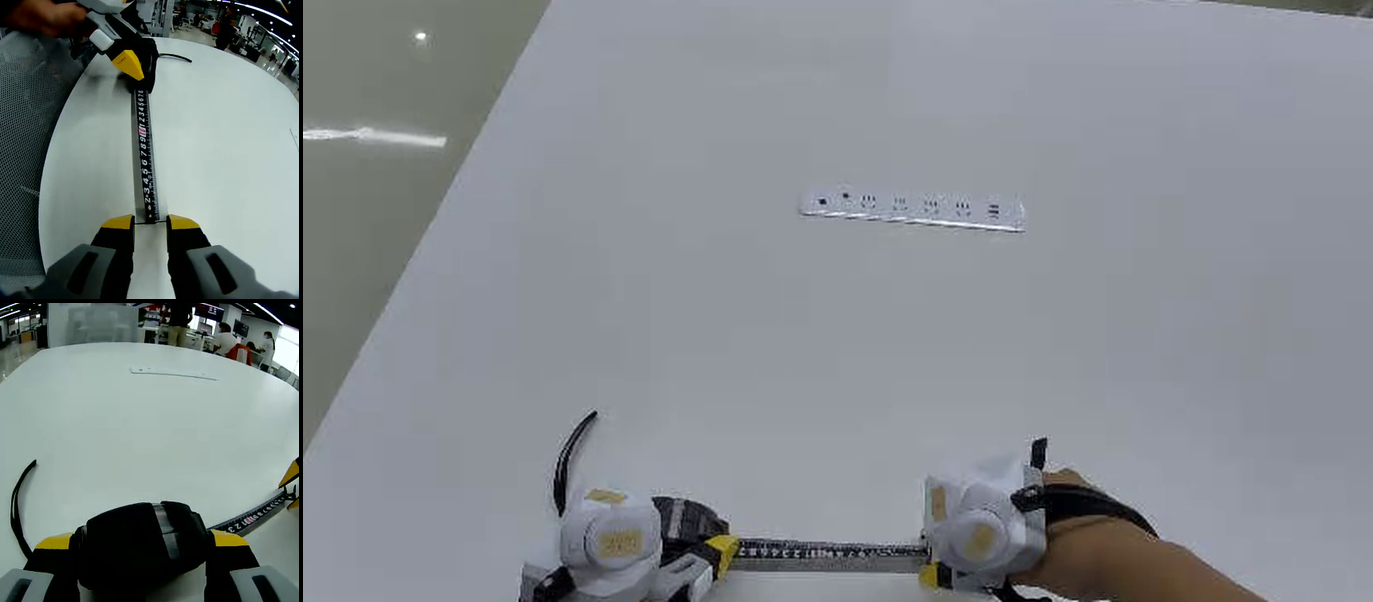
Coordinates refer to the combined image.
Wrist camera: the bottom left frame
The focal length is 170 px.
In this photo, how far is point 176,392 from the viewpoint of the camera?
0.36m

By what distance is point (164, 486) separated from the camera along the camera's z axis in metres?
0.19

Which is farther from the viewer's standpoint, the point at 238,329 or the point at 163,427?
the point at 238,329

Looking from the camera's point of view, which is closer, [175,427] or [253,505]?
[253,505]

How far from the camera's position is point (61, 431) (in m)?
0.24

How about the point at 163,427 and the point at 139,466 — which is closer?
the point at 139,466

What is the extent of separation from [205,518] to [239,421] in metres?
0.23

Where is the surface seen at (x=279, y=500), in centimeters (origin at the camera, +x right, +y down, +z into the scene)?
(18.3, 6.7, 17.9)

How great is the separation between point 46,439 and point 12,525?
138mm

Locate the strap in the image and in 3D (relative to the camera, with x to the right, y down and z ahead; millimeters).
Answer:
(16, 525), at (-143, 79, 127)

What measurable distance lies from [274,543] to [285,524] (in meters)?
0.04

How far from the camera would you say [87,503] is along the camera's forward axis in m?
0.17

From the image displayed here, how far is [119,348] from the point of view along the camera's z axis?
0.65m

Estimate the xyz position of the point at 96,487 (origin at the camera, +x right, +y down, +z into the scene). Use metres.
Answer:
(-0.059, 0.039, 0.180)

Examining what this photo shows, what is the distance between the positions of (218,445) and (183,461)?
0.233 feet

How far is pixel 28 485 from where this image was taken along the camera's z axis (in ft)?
0.55

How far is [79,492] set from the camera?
0.566ft

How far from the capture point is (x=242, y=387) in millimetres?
459
